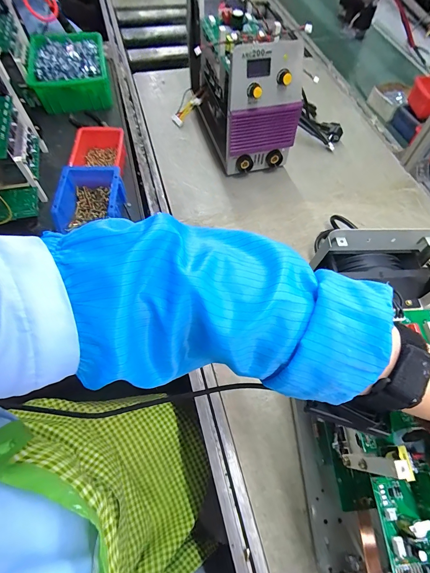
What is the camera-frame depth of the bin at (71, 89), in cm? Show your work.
Edges: (25, 79), (110, 79)
Actual size parallel to the image plane ≈ 21.9 cm
Apparent size = 110 − 25 = 85 px
Focal length ≈ 290 px
Depth = focal length × actual size ÷ apparent size = 290 × 21.9 ÷ 85 = 74.7 cm
